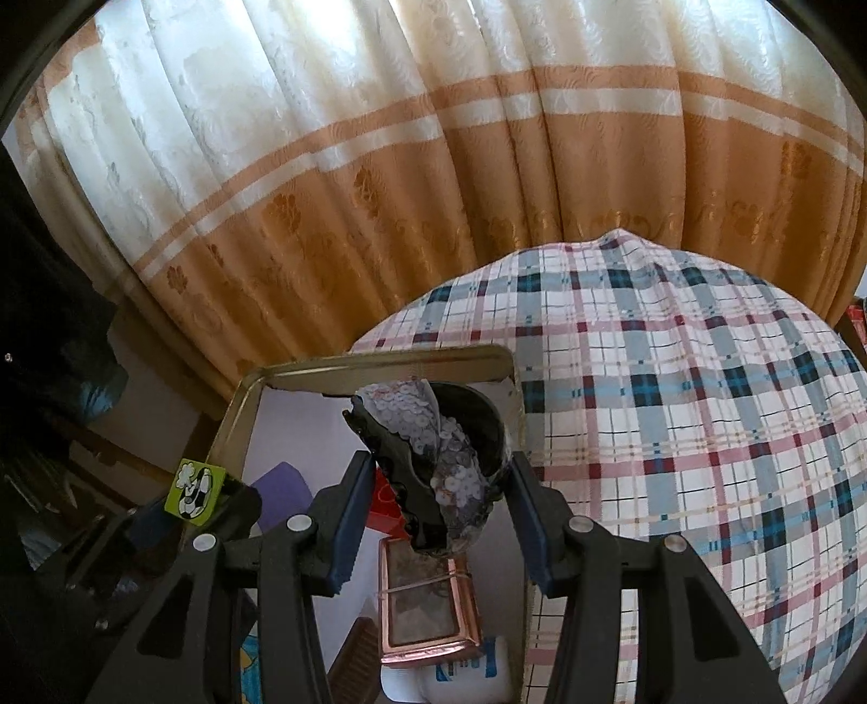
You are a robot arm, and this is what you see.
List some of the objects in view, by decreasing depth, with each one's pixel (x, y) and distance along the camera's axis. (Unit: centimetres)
1. purple object: [284, 493]; 18.0 cm
2. red object: [385, 516]; 15.0 cm
3. green soccer ball cube: [193, 494]; 11.9 cm
4. copper metallic box: [428, 612]; 10.9 cm

